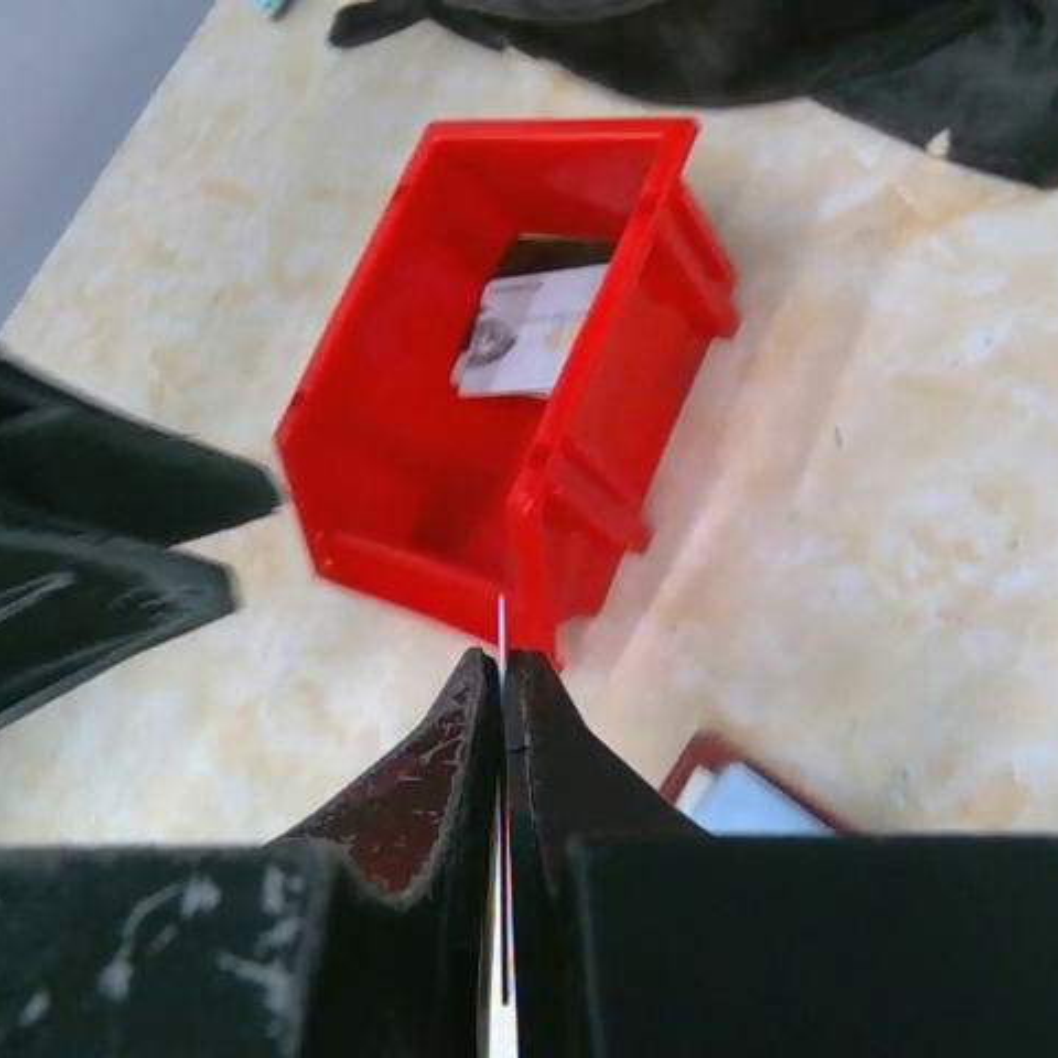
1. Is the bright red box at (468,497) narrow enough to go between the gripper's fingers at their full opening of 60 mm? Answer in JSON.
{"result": false}
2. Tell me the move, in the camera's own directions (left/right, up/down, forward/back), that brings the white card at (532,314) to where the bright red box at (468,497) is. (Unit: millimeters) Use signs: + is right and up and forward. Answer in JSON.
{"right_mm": -26, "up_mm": -73, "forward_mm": 10}
